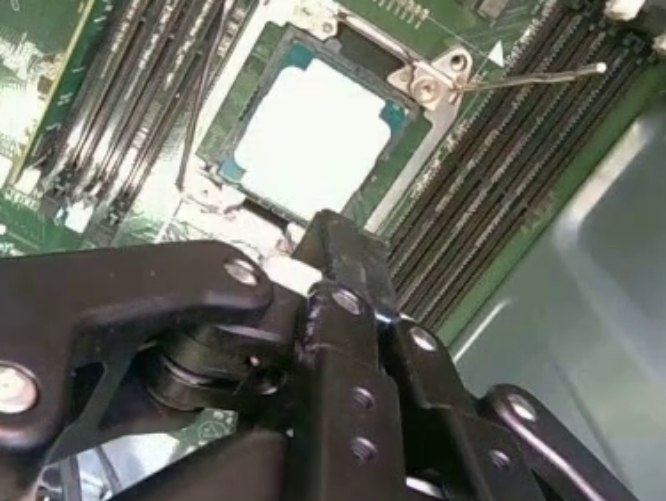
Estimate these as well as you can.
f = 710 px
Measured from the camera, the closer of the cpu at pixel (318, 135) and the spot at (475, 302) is the cpu at pixel (318, 135).
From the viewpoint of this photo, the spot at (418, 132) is 9.9 inches away.
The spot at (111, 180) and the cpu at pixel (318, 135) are 3.0 inches apart.
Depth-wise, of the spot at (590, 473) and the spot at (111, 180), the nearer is the spot at (590, 473).
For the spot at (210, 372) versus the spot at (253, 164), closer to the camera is the spot at (210, 372).
